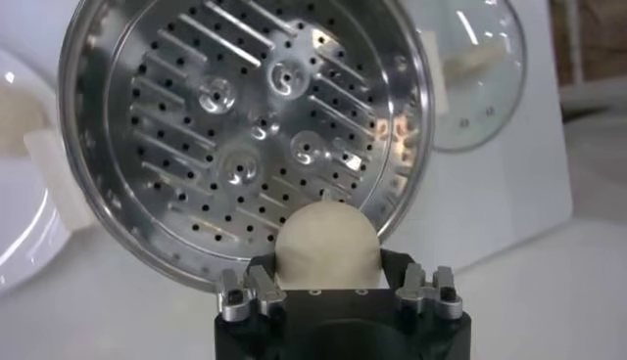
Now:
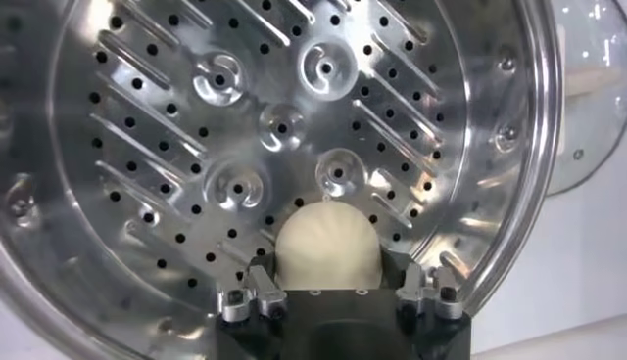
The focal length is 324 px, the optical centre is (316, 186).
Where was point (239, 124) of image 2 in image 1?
[234, 124]
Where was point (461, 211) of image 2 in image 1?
[395, 162]
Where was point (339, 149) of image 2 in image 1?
[304, 131]
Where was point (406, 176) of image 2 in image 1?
[353, 142]
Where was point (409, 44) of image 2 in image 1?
[341, 53]
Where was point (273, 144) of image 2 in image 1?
[260, 134]
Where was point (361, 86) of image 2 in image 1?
[312, 86]
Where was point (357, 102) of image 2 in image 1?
[312, 97]
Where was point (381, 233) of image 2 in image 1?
[342, 183]
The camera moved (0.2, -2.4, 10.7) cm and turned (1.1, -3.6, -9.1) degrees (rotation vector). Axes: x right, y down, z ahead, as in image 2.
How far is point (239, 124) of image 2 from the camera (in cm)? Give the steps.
Same point in image 1: (234, 124)
Lens distortion: small
With the camera's turn undone = (234, 124) rotated by (-1.1, 3.6, 9.1) degrees = (266, 121)
Shift in x = 266 - 239 = 27 px
Pixels from centre = 266 - 316 = -50 px
Depth = (focal length × move right - pixels from centre × move ahead) / shift = (324 × 0.2 - (-50) × 10.7) / 27 = (64.8 - (-535)) / 27 = 599.8 / 27 = 22.2 cm
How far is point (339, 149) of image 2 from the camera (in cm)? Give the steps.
Same point in image 1: (304, 131)
Lens distortion: small
With the camera's turn undone = (304, 131) rotated by (-1.1, 3.6, 9.1) degrees = (333, 138)
Shift in y = 138 - 149 = -11 px
Pixels from centre = 138 - 186 = -48 px
Depth = (focal length × move down - pixels from centre × move ahead) / shift = (324 × (-2.4) - (-48) × 10.7) / (-11) = (-777.6 - (-513.6)) / (-11) = -264 / (-11) = 24.0 cm
